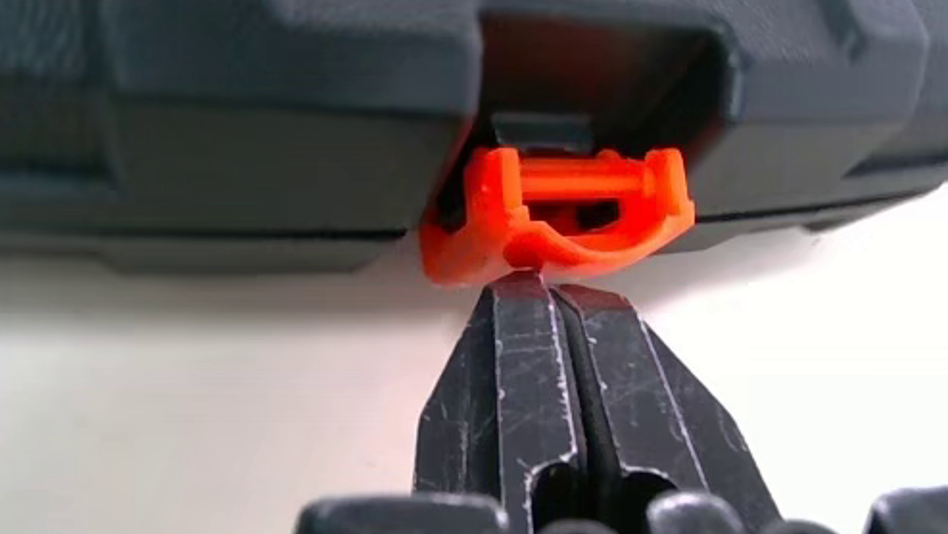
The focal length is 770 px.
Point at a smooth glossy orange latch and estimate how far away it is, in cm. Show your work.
Pixel: (582, 216)
Endpoints: (552, 158), (560, 271)
Size in the image = √((560 − 552)² + (271 − 158)²) = 113 px
Actual size ≈ 1.5 cm
Depth = focal length × actual size ÷ size in the image = 770 × 1.5 ÷ 113 = 10.2 cm
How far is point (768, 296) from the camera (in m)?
0.168
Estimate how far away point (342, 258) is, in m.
0.120
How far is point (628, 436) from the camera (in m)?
0.066
